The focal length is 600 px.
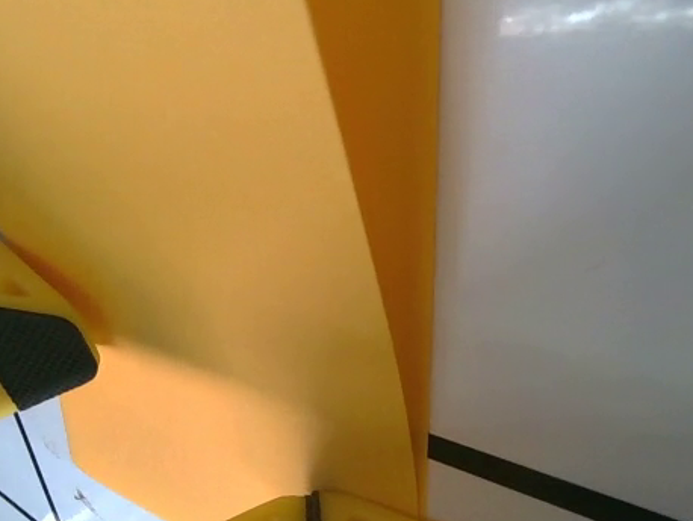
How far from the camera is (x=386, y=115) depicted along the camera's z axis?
6.0 cm

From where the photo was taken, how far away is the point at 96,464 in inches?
5.46

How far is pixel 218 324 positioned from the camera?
0.287 feet

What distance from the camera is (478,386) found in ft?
0.217

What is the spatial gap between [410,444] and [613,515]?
24mm

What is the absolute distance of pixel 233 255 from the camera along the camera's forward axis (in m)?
0.080

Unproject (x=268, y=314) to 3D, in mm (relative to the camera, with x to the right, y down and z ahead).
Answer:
(-11, 7, 81)

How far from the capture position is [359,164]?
2.51 inches

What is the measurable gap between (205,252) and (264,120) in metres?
0.023

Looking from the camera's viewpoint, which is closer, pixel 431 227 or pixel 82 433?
pixel 431 227

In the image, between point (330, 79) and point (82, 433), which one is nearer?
point (330, 79)

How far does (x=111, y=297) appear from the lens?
10.1cm

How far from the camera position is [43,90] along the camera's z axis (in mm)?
92

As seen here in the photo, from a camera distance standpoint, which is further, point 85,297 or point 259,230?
point 85,297

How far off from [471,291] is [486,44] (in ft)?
0.077

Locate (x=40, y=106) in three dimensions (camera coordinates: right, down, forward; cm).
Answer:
(-4.9, -2.5, 9.4)

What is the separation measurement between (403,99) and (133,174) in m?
0.045
